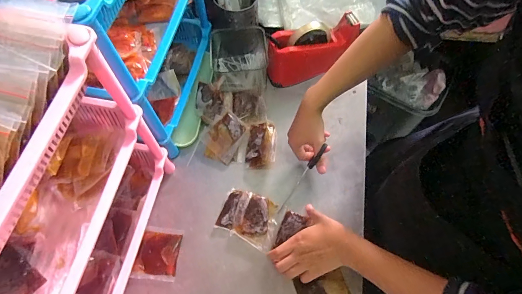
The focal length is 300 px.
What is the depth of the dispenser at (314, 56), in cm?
64.3
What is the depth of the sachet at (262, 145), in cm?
59.1
